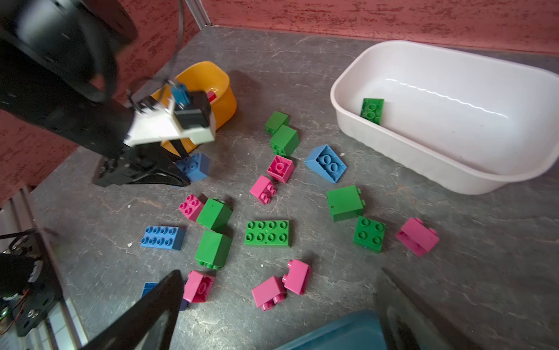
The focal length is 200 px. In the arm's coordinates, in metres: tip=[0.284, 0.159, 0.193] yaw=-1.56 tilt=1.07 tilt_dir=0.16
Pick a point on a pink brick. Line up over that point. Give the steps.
Pink brick: pixel (420, 238)
Going straight down, the gripper lands at: (313, 297)
Gap right in the image ≈ 0.124 m
Gap up in the image ≈ 0.048 m
Image right, in the arm's axes = (cos(yaw), sin(yaw)) = (cos(-1.56), sin(-1.56)) = (0.011, -1.000)
Image up, in the arm's axes = (-sin(yaw), cos(yaw)) = (1.000, 0.011)
Move = gap right × image right + gap up × image up = 0.124 × (0.011, -1.000) + 0.048 × (1.000, 0.011) = (0.049, -0.123) m
New position = tip + move = (0.284, 0.159) + (0.049, -0.123) = (0.333, 0.036) m
Length of the move = √(0.049² + (-0.123)²) = 0.132 m
Lined up to begin with (within 0.02 m)? 0.132 ≥ 0.02, so no
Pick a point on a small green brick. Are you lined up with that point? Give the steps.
Small green brick: pixel (265, 232)
Going straight down, the gripper lands at: (313, 297)
Gap right in the image ≈ -0.057 m
Gap up in the image ≈ 0.074 m
Image right, in the arm's axes = (cos(yaw), sin(yaw)) = (cos(-1.56), sin(-1.56)) = (0.011, -1.000)
Image up, in the arm's axes = (-sin(yaw), cos(yaw)) = (1.000, 0.011)
Move = gap right × image right + gap up × image up = -0.057 × (0.011, -1.000) + 0.074 × (1.000, 0.011) = (0.073, 0.058) m
New position = tip + move = (0.284, 0.159) + (0.073, 0.058) = (0.357, 0.217) m
Length of the move = √(0.073² + 0.058²) = 0.093 m
Lined up (within 0.02 m)? 0.093 ≥ 0.02, so no
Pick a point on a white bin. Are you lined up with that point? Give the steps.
White bin: pixel (468, 127)
Going straight down, the gripper lands at: (313, 297)
Gap right in the image ≈ 0.247 m
Gap up in the image ≈ 0.192 m
Image right, in the arm's axes = (cos(yaw), sin(yaw)) = (cos(-1.56), sin(-1.56)) = (0.011, -1.000)
Image up, in the arm's axes = (-sin(yaw), cos(yaw)) = (1.000, 0.011)
Move = gap right × image right + gap up × image up = 0.247 × (0.011, -1.000) + 0.192 × (1.000, 0.011) = (0.195, -0.245) m
New position = tip + move = (0.284, 0.159) + (0.195, -0.245) = (0.479, -0.086) m
Length of the move = √(0.195² + (-0.245)²) = 0.313 m
Lined up (within 0.02 m)? 0.313 ≥ 0.02, so no
